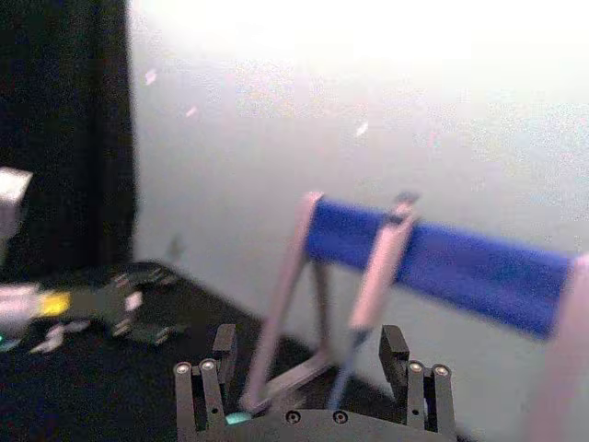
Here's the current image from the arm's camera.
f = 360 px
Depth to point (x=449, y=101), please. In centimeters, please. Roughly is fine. 42 centimeters.
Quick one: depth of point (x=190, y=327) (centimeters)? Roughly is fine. 63 centimeters.
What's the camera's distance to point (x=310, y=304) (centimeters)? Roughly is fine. 61 centimeters.
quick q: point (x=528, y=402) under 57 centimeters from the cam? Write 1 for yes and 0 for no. 1
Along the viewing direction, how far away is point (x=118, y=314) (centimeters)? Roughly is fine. 39 centimeters.
